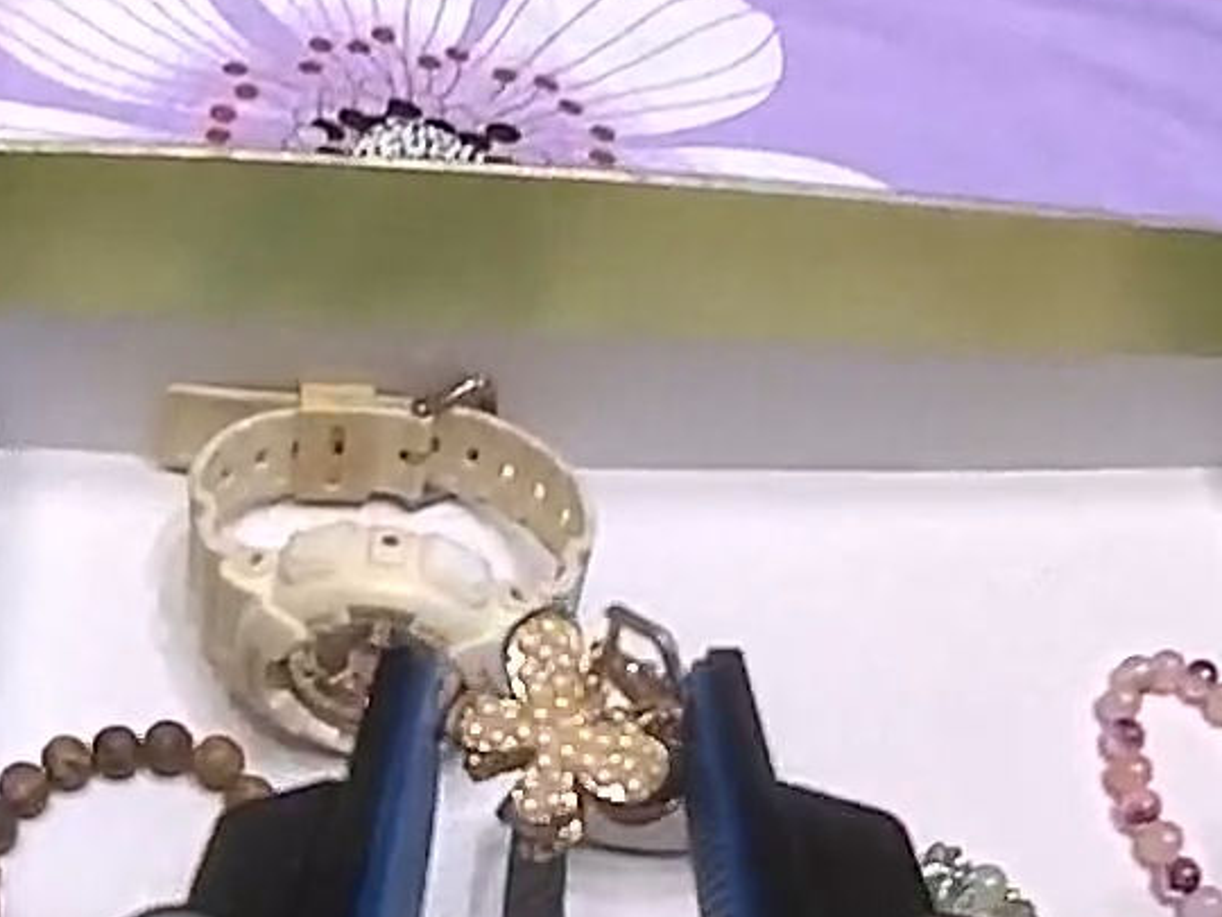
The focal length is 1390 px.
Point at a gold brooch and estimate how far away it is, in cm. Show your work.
Position in the image: (571, 732)
Edges: (471, 774), (637, 691)
Size in the image = sqrt((637 - 471)^2 + (774 - 691)^2) = 186 px
Actual size: about 1.7 cm
Depth = focal length * actual size / size in the image = 1390 * 1.7 / 186 = 12.7 cm
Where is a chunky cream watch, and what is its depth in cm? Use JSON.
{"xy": [295, 619], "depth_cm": 19.0}
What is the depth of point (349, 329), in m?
0.226
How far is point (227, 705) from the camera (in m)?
0.215
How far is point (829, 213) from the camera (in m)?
0.221
